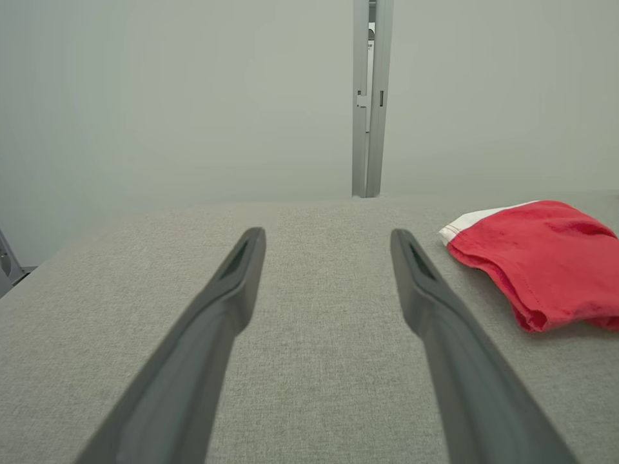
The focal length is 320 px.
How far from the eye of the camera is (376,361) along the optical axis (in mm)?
244

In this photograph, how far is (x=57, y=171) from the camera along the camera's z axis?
0.794 metres

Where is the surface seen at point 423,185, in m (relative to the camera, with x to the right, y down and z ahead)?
(0.307, -0.125, 0.835)

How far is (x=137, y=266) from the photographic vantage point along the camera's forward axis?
1.221ft

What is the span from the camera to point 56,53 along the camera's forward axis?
2.166 feet

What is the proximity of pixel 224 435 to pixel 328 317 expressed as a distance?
11.9cm

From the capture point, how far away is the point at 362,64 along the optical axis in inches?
27.06

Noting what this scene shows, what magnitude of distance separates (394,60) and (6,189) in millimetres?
1039

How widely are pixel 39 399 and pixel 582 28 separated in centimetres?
108.7

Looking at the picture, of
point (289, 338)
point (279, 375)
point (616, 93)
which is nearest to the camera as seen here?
point (279, 375)

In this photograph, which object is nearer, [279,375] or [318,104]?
[279,375]

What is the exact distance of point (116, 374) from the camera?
24.9cm

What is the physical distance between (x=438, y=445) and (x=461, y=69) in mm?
758

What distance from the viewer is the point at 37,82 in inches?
27.06

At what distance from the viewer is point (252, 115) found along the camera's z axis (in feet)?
2.421

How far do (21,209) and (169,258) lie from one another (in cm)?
78.1

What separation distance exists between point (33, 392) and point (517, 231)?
1.435 ft

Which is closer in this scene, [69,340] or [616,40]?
[69,340]

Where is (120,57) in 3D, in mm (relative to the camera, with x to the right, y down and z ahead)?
(-411, -382, 669)

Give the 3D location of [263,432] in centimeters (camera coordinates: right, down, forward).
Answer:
(-3.0, 13.2, 20.9)

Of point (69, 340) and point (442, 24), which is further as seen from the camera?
point (442, 24)

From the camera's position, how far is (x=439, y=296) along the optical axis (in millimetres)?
83

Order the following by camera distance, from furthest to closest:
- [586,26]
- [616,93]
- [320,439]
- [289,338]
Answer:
[616,93] > [586,26] > [289,338] > [320,439]
